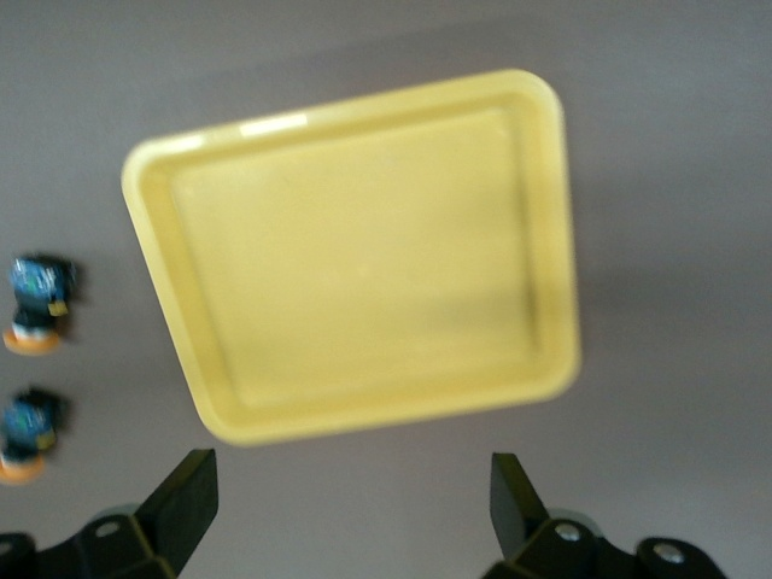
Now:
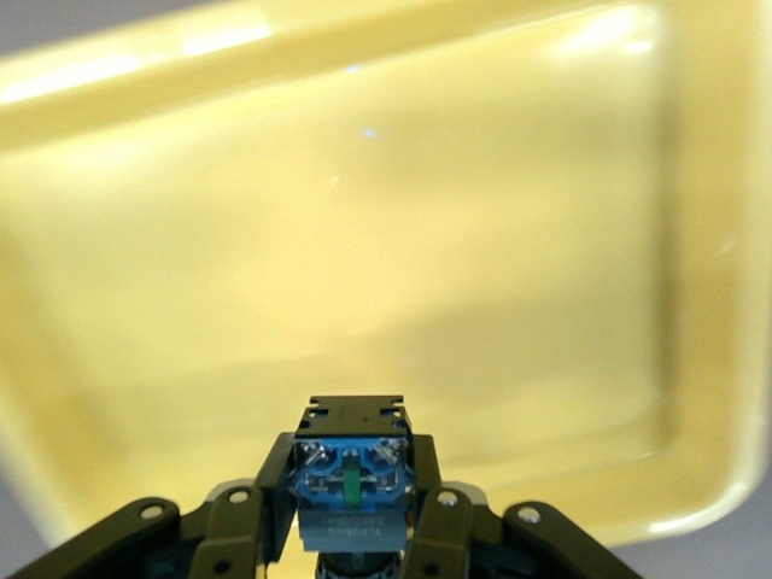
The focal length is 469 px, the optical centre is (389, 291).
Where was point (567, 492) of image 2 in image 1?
[469, 381]
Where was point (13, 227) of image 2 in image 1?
[173, 204]
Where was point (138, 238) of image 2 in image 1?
[235, 214]
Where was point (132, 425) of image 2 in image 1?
[217, 323]
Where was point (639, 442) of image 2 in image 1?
[515, 354]
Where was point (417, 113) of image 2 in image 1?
[385, 157]
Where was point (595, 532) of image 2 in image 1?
[481, 400]
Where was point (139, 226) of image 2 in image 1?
[237, 207]
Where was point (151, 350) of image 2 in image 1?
[234, 277]
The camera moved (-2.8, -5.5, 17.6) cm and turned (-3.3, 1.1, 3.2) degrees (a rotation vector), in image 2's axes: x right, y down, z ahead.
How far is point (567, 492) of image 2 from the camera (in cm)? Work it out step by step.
Same point in image 1: (469, 381)
Lens distortion: small
Without the rotation = (469, 381) rotated by (3.3, -1.1, -3.2) degrees = (463, 349)
Disparity in y = 349 − 492 = -143 px
Pixels from centre = 349 − 291 = 58 px
Depth = (focal length × move down − pixels from centre × move ahead) ÷ disparity = (469 × (-5.5) − 58 × 17.6) ÷ (-143) = (-2579.5 − 1020.8) ÷ (-143) = -3600.3 ÷ (-143) = 25.2 cm
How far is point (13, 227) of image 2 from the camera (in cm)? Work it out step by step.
Same point in image 1: (173, 204)
Lens distortion: small
Without the rotation = (173, 204) rotated by (3.3, -1.1, -3.2) degrees = (154, 188)
Disparity in x = 154 − 13 = 141 px
Pixels from centre = 154 − 389 = -235 px
Depth = (focal length × move right − pixels from centre × move ahead) ÷ disparity = (469 × (-2.8) − (-235) × 17.6) ÷ 141 = (-1313.2 − (-4136)) ÷ 141 = 2822.8 ÷ 141 = 20.0 cm
